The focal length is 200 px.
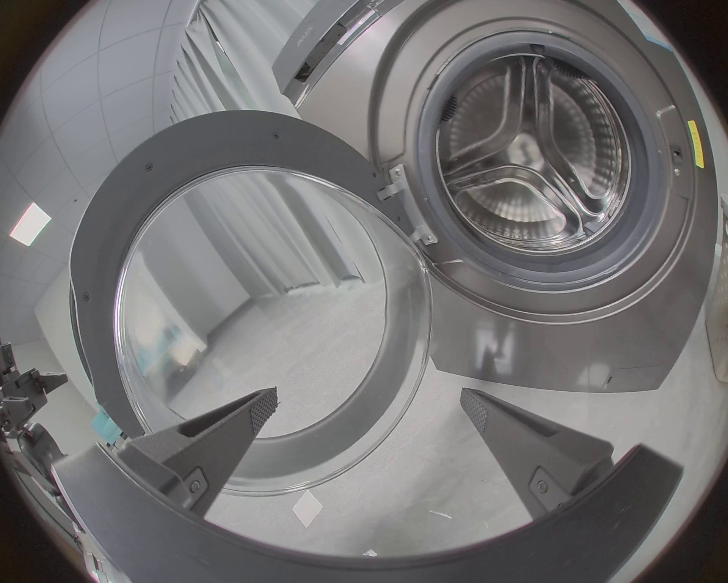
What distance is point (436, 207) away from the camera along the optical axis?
0.260 meters

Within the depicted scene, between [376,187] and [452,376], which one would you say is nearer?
[376,187]

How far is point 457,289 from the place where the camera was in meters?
0.320

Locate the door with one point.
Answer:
[107, 228]

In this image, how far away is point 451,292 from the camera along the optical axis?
1.082ft

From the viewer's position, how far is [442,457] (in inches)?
13.55

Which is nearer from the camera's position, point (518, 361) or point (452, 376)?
point (518, 361)

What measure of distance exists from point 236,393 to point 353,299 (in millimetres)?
967

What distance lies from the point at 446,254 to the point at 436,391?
1.324 ft

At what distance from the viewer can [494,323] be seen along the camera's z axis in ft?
1.013

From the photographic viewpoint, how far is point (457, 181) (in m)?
0.454

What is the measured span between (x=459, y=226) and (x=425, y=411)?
1.518 ft

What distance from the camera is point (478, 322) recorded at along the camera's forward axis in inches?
12.99

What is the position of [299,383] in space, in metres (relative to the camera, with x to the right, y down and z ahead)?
(-0.305, 0.435, 0.852)

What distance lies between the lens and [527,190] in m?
0.354

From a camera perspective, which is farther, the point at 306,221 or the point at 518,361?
the point at 306,221

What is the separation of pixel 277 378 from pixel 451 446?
2.953ft

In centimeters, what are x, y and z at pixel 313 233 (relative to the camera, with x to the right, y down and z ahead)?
(-34.0, -38.2, 127.1)
